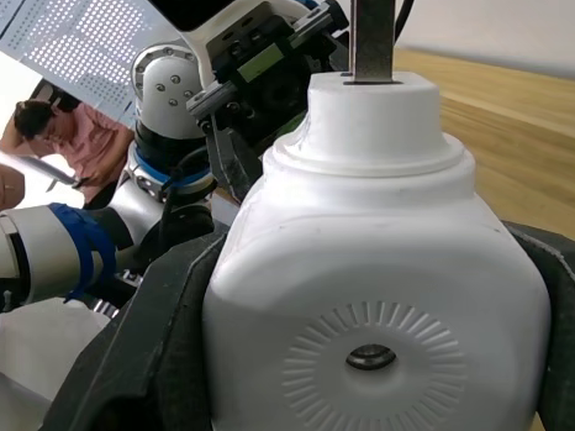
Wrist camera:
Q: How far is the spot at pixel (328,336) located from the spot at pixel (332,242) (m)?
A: About 0.016 m, straight-line.
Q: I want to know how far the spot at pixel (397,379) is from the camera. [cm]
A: I'd estimate 7.8 cm.
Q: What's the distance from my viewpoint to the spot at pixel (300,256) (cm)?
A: About 6.9 cm.
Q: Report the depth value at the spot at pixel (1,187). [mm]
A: Somewhere near 798 mm.
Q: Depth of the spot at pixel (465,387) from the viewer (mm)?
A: The camera is 75 mm from the spot at pixel (465,387).
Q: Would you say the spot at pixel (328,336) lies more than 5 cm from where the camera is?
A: Yep
